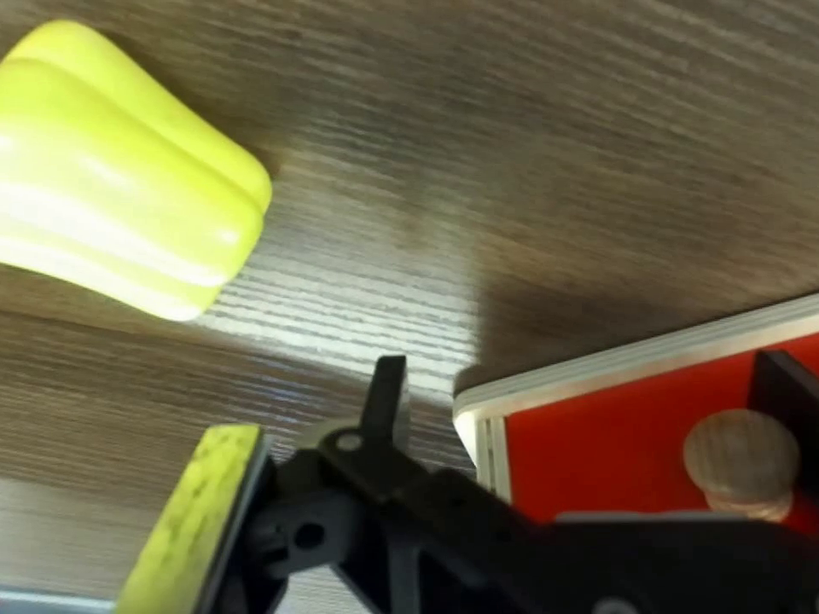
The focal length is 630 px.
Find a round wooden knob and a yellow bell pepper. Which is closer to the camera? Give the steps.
Round wooden knob: pixel (739, 453), depth ~ 14.6 cm
Yellow bell pepper: pixel (99, 170), depth ~ 12.0 cm
Depths: 12.0 < 14.6
Closer to the camera: yellow bell pepper
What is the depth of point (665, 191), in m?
0.165
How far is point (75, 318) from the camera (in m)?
0.190
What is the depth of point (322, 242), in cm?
17.4
